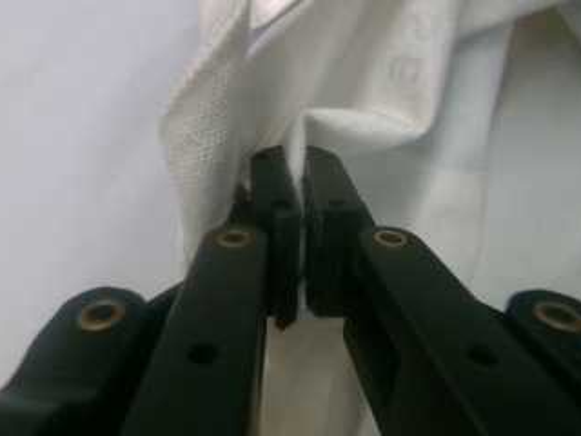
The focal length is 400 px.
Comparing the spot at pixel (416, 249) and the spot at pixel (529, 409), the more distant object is the spot at pixel (416, 249).
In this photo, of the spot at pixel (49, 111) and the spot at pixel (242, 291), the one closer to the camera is the spot at pixel (242, 291).
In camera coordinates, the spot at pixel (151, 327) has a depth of 65 mm.
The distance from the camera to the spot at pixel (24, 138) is 185 mm.
